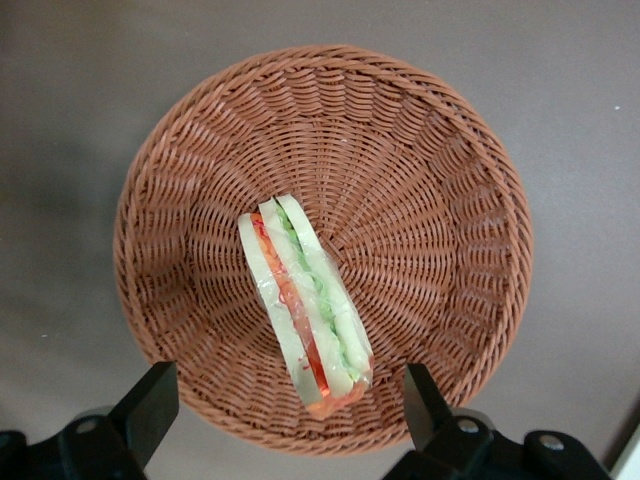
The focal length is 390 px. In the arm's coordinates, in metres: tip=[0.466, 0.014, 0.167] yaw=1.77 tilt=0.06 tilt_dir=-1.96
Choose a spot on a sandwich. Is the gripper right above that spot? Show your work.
Sandwich: pixel (306, 300)
Going straight down, the gripper lands at: (307, 319)
Offset right in the picture ≈ -0.001 m
Offset up in the picture ≈ 0.008 m
Picture right, in the arm's axes = (cos(yaw), sin(yaw)) = (cos(1.77), sin(1.77)) = (-0.198, 0.980)
Picture up, in the arm's axes = (-sin(yaw), cos(yaw)) = (-0.980, -0.198)
Move = offset right × picture right + offset up × picture up = -0.001 × (-0.198, 0.980) + 0.008 × (-0.980, -0.198) = (-0.008, -0.003) m
Target = tip + move = (0.466, 0.014) + (-0.008, -0.003) = (0.458, 0.011) m
Distance to move = √((-0.008)² + (-0.003)²) = 0.009 m
Lined up (within 0.02 m)? 0.009 < 0.02, so yes
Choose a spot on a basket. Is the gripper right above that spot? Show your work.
Basket: pixel (430, 200)
Going straight down, the gripper lands at: (307, 319)
Offset right in the picture ≈ 0.088 m
Offset up in the picture ≈ 0.068 m
Picture right, in the arm's axes = (cos(yaw), sin(yaw)) = (cos(1.77), sin(1.77)) = (-0.198, 0.980)
Picture up, in the arm's axes = (-sin(yaw), cos(yaw)) = (-0.980, -0.198)
Move = offset right × picture right + offset up × picture up = 0.088 × (-0.198, 0.980) + 0.068 × (-0.980, -0.198) = (-0.084, 0.073) m
Target = tip + move = (0.466, 0.014) + (-0.084, 0.073) = (0.382, 0.087) m
Distance to move = √((-0.084)² + 0.073²) = 0.111 m
Lined up (within 0.02 m)? 0.111 ≥ 0.02, so no
